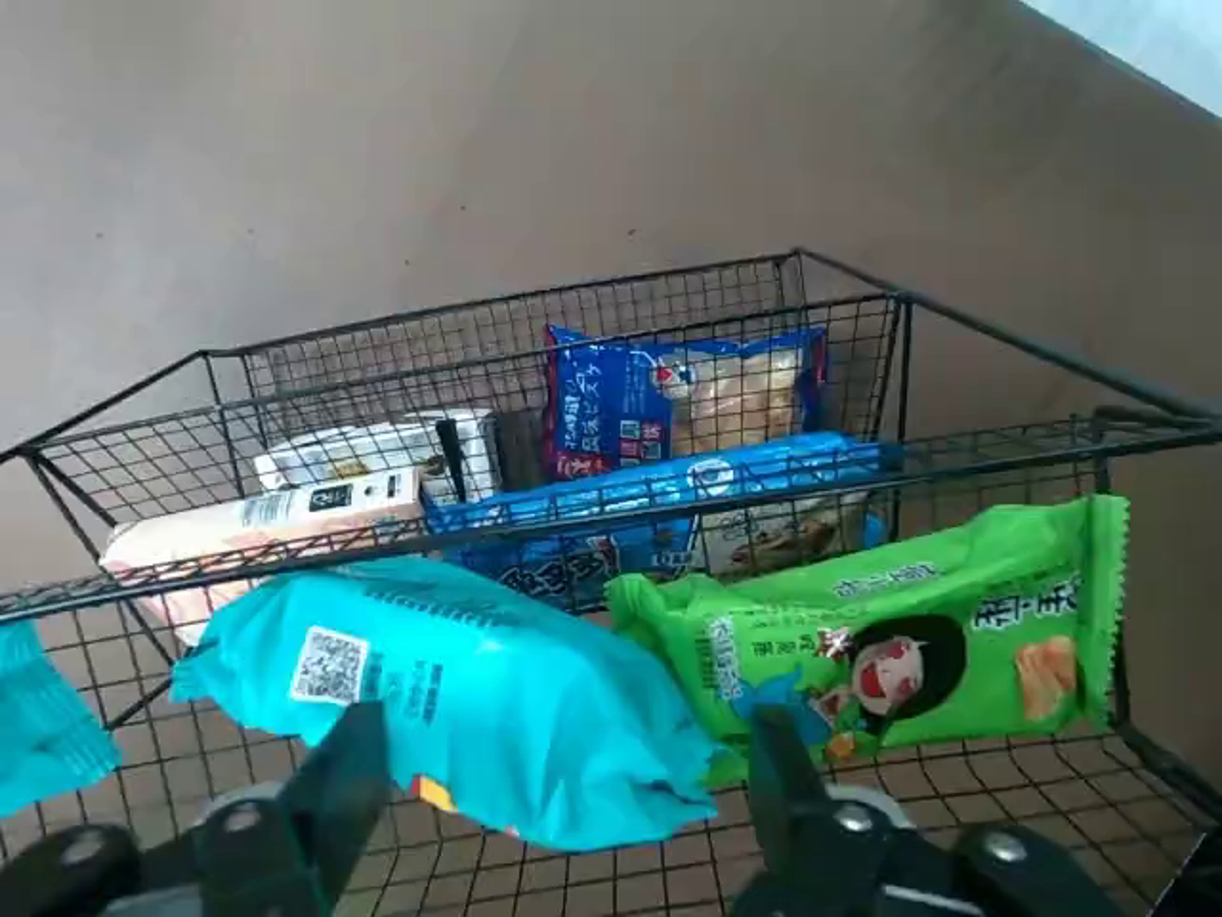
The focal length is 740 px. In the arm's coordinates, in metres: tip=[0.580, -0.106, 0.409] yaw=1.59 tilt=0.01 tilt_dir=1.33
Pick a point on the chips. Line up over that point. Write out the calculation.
Chips: at (459, 698)
Spot straight below the gripper: (573, 720)
Offset right in the picture ≈ -0.023 m
Offset up in the picture ≈ 0.007 m
Picture right, in the arm's axes = (cos(yaw), sin(yaw)) = (cos(1.59), sin(1.59)) = (-0.019, 1.000)
Picture up, in the arm's axes = (-sin(yaw), cos(yaw)) = (-1.000, -0.019)
Move = offset right × picture right + offset up × picture up = -0.023 × (-0.019, 1.000) + 0.007 × (-1.000, -0.019) = (-0.007, -0.023) m
Goal = tip + move = (0.580, -0.106) + (-0.007, -0.023) = (0.573, -0.129) m
Distance to move = √((-0.007)² + (-0.023)²) = 0.024 m
Lined up to begin with (within 0.02 m)? 0.024 ≥ 0.02, so no
